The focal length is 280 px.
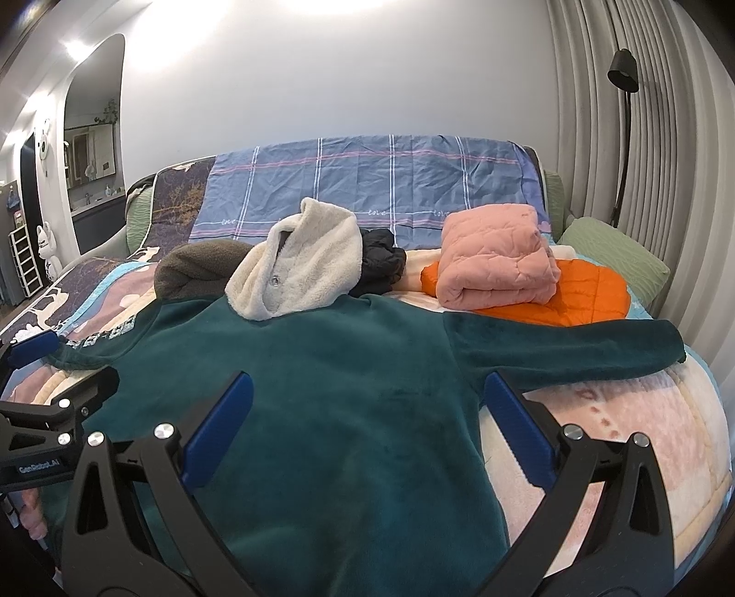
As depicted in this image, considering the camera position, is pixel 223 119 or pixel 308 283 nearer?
pixel 308 283

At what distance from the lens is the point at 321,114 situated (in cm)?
113.9

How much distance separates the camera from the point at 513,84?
3.316 ft

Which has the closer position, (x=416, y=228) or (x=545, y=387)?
(x=545, y=387)

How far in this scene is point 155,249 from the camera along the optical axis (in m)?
1.114

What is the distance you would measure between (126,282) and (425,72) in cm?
148.3

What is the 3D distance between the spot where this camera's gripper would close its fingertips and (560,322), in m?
0.344

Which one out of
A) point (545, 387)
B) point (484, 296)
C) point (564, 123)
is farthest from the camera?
point (564, 123)

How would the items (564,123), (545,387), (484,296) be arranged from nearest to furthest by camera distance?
(545,387)
(484,296)
(564,123)

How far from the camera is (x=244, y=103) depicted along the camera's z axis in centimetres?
111.4

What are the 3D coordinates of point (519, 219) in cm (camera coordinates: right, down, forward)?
(24.7, -12.7, 41.8)

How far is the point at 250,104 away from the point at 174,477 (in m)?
1.574

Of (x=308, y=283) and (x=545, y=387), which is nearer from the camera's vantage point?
(x=545, y=387)

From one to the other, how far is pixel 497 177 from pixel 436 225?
35.9 centimetres

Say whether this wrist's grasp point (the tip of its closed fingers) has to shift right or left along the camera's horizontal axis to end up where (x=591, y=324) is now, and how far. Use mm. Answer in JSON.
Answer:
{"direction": "right", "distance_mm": 297}

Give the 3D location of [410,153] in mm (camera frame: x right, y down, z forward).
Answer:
(168, -589, 1071)

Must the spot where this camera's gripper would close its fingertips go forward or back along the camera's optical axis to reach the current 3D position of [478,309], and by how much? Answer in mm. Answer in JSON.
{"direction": "forward", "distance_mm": 289}

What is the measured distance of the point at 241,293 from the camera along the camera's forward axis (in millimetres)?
418

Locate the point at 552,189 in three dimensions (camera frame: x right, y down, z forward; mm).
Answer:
(814, -476, 1026)

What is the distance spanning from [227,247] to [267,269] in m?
0.161

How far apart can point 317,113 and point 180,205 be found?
2.658 feet

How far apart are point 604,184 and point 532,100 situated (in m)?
0.589

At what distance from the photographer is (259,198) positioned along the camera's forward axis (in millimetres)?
1089

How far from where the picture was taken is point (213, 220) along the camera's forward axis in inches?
42.30

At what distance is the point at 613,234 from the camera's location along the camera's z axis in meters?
0.721

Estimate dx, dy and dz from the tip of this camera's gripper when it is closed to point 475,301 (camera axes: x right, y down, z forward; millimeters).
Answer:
(159, -27, 287)

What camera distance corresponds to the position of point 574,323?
0.332 meters
